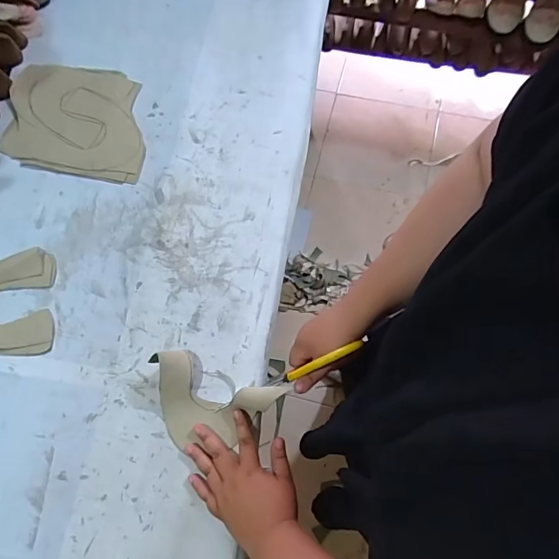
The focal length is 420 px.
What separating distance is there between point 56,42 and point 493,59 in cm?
129.2

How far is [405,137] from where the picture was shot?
67.02 inches

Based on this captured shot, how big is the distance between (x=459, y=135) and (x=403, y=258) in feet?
4.64

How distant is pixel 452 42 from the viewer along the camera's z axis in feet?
4.66

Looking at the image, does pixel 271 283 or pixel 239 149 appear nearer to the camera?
pixel 271 283

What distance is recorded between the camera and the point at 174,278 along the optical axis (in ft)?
2.06

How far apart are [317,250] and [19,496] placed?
1153 mm

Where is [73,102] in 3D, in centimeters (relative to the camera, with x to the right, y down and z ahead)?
(-36.5, -31.1, 74.4)

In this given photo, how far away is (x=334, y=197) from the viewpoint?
62.28 inches

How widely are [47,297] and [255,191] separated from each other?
36.3 centimetres

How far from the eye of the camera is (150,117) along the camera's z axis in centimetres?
74.4

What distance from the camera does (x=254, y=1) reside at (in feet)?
2.79

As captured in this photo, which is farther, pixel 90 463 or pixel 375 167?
pixel 375 167

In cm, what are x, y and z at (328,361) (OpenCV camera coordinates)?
(5.9, 9.9, 50.2)

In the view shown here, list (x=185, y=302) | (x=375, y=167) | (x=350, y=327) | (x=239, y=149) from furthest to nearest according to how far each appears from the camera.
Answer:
(x=375, y=167) → (x=239, y=149) → (x=185, y=302) → (x=350, y=327)

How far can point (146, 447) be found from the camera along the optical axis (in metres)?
0.54

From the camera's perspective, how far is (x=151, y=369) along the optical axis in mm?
576

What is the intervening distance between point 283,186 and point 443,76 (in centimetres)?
134.7

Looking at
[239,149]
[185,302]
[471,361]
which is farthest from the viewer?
[239,149]

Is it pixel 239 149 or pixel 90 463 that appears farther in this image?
pixel 239 149

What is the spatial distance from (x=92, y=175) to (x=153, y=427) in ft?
1.40

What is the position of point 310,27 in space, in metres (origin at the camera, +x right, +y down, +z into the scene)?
(0.056, -0.474, 0.832)

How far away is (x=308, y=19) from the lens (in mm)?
840
